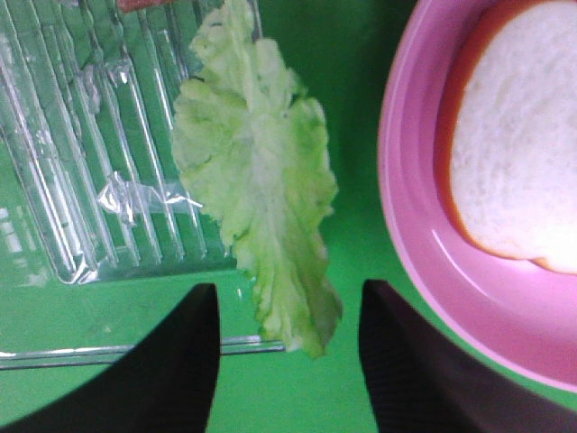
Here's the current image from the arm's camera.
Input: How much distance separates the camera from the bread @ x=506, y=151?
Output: 0.154 metres.
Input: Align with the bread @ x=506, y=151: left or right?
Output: Right.
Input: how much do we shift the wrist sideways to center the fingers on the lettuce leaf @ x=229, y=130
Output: 0.021 metres left.
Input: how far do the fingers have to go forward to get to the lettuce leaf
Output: 0.067 metres.
